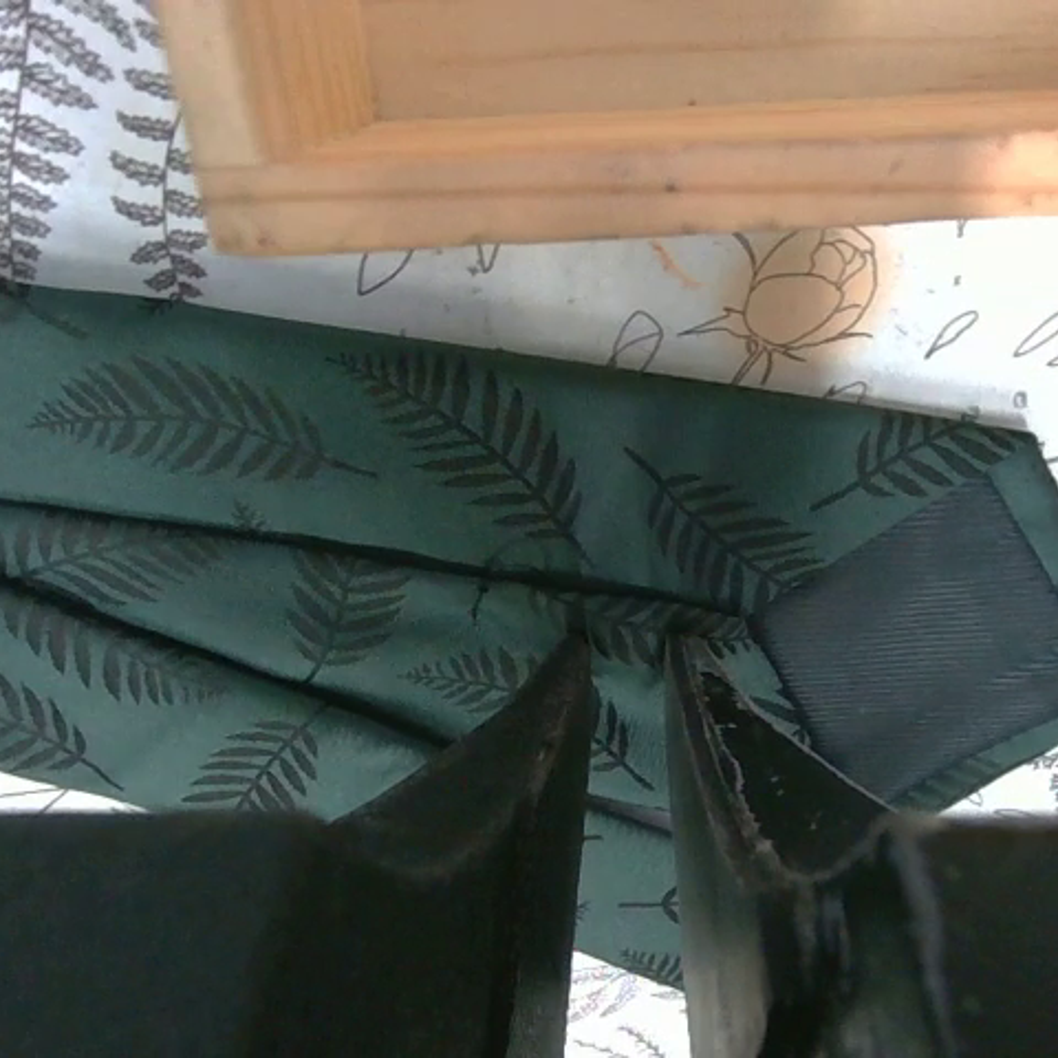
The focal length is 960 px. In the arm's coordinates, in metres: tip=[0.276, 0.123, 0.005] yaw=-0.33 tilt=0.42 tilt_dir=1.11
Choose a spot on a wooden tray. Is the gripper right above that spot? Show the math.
Wooden tray: pixel (686, 144)
Where the gripper would land: (629, 657)
Gap right in the image ~ 0.003 m
Gap up in the image ~ 0.077 m
Image right, in the arm's axes = (cos(yaw), sin(yaw)) = (cos(-0.33), sin(-0.33)) = (0.946, -0.324)
Image up, in the arm's axes = (-sin(yaw), cos(yaw)) = (0.324, 0.946)
Move = gap right * image right + gap up * image up = 0.003 * (0.946, -0.324) + 0.077 * (0.324, 0.946) = (0.028, 0.072) m
New position = tip + move = (0.276, 0.123) + (0.028, 0.072) = (0.304, 0.195) m
Distance to move = sqrt(0.028**2 + 0.072**2) = 0.077 m
Lined up (within 0.02 m)? 0.077 >= 0.02, so no
